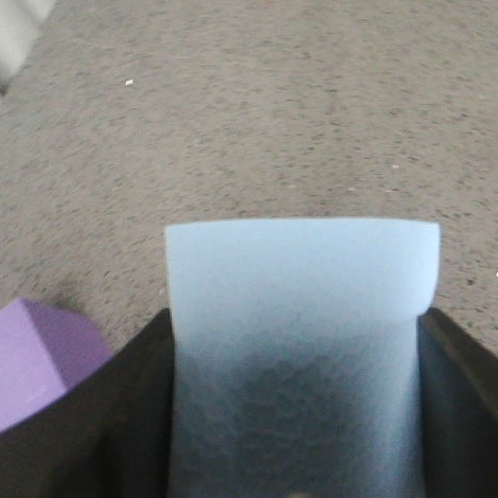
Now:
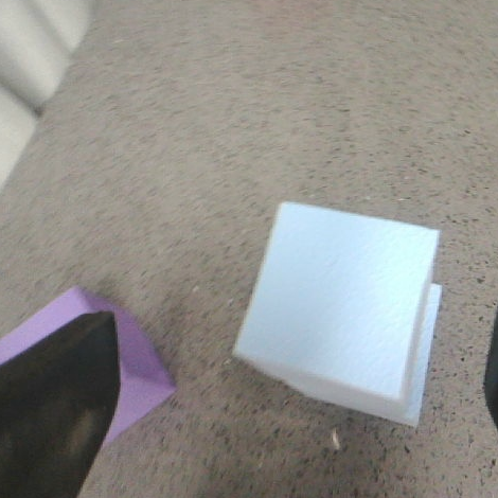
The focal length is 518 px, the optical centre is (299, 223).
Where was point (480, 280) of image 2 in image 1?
[471, 281]
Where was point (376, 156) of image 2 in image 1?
[363, 142]
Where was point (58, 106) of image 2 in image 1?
[24, 83]
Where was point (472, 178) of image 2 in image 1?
[467, 167]
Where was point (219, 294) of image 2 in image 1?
hidden
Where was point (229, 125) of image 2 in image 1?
[204, 106]
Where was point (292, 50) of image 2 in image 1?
[275, 22]
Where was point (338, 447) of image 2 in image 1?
hidden
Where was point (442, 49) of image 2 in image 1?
[439, 21]
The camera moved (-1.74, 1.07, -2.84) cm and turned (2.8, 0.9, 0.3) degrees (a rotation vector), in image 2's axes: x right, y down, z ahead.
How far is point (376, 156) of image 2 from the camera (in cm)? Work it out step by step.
In image 1: (363, 142)
Lens distortion: small
Without the rotation = (363, 142) rotated by (-2.8, -0.9, -0.3) degrees = (354, 168)
Shift in x = 354 - 376 = -22 px
Pixels from centre = 354 - 299 = 55 px
Depth = (focal length * move right - pixels from centre * move ahead) / shift = (518 * (-1.74) - 55 * (-2.84)) / (-22) = (-901.32 - (-156.2)) / (-22) = -745.12 / (-22) = 33.9 cm
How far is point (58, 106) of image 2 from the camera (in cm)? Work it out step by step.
In image 1: (24, 83)
Lens distortion: small
Without the rotation = (24, 83) rotated by (-2.8, -0.9, -0.3) degrees = (16, 110)
Shift in x = 16 - 58 = -42 px
Pixels from centre = 16 - 299 = -283 px
Depth = (focal length * move right - pixels from centre * move ahead) / shift = (518 * (-1.74) - (-283) * (-2.84)) / (-42) = (-901.32 - 803.72) / (-42) = -1705.04 / (-42) = 40.6 cm
